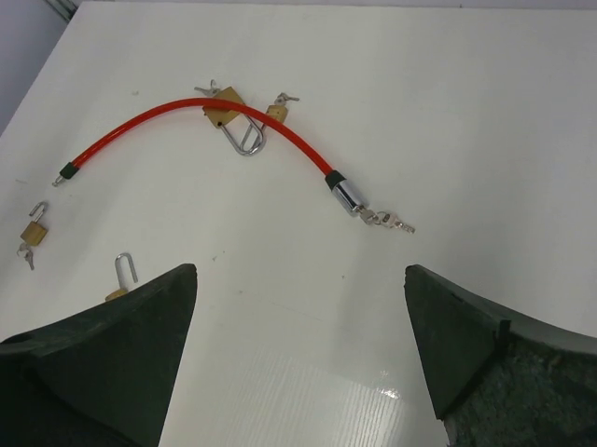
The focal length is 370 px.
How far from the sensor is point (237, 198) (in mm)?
499

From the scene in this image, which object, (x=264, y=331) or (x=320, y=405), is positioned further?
(x=264, y=331)

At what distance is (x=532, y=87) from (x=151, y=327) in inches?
19.48

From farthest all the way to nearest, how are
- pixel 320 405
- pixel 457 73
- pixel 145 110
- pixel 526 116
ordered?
pixel 145 110
pixel 457 73
pixel 526 116
pixel 320 405

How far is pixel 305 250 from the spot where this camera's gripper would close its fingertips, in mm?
297

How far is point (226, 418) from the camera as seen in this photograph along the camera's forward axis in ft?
1.341

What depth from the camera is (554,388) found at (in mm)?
61

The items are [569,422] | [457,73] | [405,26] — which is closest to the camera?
[569,422]

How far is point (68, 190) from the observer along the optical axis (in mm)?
602

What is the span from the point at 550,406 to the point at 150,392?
0.099 m

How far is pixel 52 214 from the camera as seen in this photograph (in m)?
0.595

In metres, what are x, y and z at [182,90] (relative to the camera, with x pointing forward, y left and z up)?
(0.600, 0.197, 0.227)

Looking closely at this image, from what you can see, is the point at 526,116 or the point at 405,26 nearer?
the point at 526,116

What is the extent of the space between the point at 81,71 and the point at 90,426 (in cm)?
80.8

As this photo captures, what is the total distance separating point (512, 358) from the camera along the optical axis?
7.3 centimetres

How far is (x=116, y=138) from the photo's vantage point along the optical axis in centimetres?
60.7

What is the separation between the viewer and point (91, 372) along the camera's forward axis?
77mm

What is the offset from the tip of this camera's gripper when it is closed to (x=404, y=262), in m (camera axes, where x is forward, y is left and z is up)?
(0.258, -0.115, -0.020)

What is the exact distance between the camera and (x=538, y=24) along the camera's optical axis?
1.486 feet

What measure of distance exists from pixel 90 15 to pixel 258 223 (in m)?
0.647

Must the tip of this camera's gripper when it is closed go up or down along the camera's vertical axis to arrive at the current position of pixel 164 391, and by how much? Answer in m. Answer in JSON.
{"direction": "down", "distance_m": 0.034}

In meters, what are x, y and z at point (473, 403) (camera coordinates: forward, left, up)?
(0.090, -0.043, -0.044)

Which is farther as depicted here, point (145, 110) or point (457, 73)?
point (145, 110)

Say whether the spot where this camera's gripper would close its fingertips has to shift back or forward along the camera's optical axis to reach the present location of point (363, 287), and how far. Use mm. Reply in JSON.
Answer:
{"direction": "forward", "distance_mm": 262}

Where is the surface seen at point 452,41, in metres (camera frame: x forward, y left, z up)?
(0.481, -0.201, 0.248)

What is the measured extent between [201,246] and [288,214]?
0.128m

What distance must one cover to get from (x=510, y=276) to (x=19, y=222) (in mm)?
737
